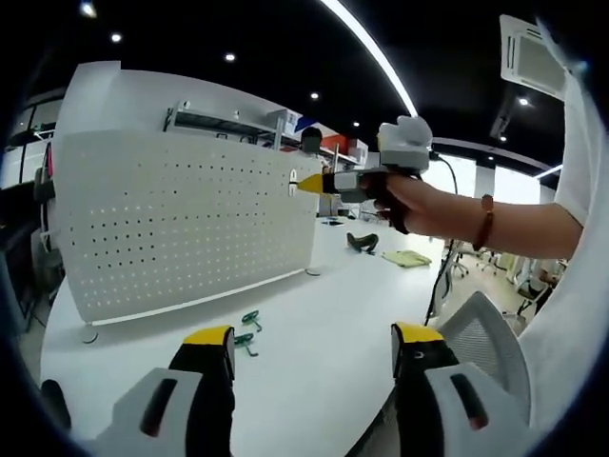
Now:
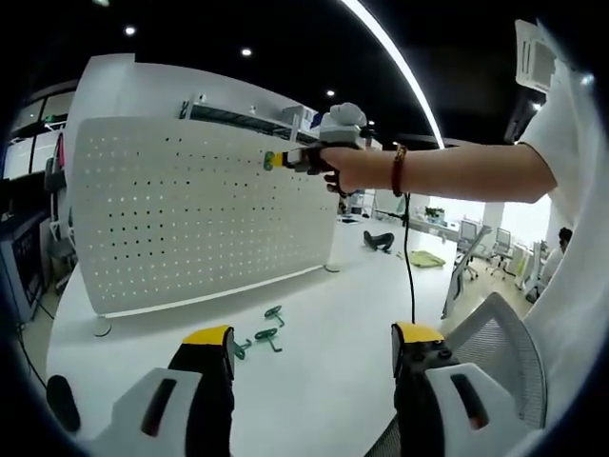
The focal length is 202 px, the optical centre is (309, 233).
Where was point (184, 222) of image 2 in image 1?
[172, 230]
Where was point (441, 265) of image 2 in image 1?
[427, 264]
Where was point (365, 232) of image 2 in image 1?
[348, 234]
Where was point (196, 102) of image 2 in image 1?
[180, 109]
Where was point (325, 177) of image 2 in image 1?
moved
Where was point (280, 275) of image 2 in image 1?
[266, 279]
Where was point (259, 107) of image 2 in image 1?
[243, 112]
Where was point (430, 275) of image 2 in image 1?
[416, 274]
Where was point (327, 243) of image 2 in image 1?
[311, 246]
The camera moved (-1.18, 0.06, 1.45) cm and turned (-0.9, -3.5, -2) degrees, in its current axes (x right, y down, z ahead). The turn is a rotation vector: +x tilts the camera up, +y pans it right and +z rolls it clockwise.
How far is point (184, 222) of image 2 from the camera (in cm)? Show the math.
In image 1: (172, 230)
Lens distortion: too large to triangulate
Depth ≈ 32.8 cm
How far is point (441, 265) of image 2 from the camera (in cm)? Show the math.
In image 1: (427, 264)
Lens distortion: too large to triangulate
Depth ≈ 85.8 cm
